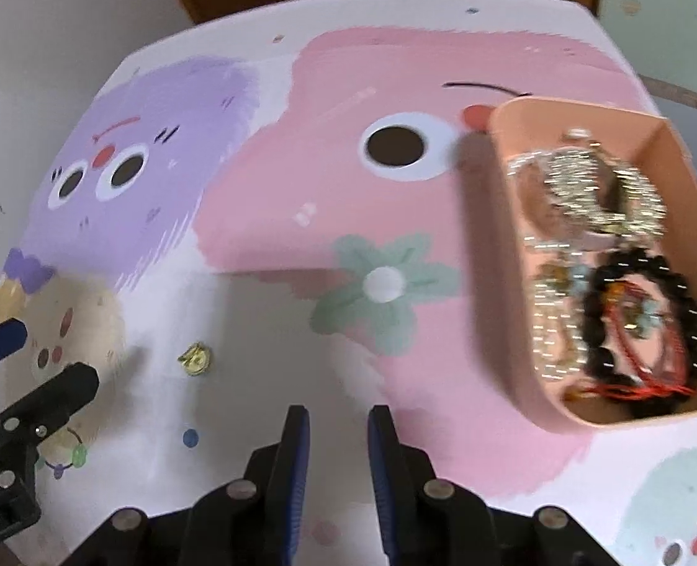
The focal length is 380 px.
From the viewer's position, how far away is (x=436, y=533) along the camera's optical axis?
6.7cm

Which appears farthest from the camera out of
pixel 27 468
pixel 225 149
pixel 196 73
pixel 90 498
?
pixel 196 73

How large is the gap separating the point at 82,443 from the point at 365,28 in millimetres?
446

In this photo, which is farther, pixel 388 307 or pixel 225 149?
pixel 225 149

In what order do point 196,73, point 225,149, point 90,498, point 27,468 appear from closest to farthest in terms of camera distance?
1. point 27,468
2. point 90,498
3. point 225,149
4. point 196,73

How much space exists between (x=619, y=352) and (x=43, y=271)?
1.472ft

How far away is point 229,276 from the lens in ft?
0.74

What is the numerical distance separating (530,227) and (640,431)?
0.421 feet

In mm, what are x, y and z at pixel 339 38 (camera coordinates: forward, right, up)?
(329, -7, 250)

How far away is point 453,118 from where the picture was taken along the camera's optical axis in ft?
0.82

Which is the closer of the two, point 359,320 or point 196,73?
point 359,320

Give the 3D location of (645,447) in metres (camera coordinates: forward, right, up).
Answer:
(0.135, 0.153, -0.079)

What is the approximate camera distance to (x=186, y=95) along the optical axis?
0.34 meters

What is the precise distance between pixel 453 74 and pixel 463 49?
0.151 ft

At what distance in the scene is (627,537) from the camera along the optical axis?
11.7 cm

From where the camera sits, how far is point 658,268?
0.16m

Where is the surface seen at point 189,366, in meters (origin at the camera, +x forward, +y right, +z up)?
(0.201, -0.091, -0.047)

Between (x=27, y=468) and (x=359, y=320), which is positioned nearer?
(x=27, y=468)

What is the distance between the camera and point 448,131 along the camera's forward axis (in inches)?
9.64

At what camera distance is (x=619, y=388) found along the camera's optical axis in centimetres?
14.1

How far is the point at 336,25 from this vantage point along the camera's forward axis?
0.34 metres

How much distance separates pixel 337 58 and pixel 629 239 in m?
0.28

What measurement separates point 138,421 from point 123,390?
25 millimetres
